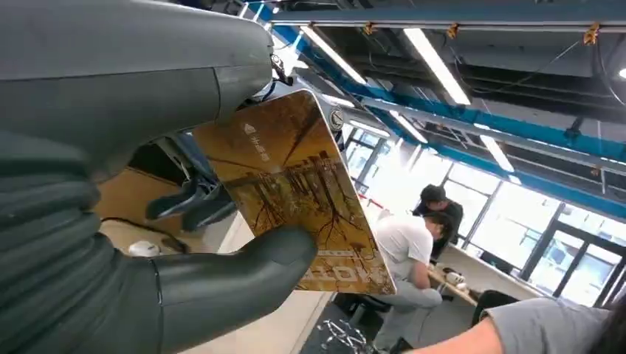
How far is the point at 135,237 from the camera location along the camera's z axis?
2.319 feet

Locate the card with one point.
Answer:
[295, 192]

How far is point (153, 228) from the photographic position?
0.788 metres

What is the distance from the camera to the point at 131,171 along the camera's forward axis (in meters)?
0.742
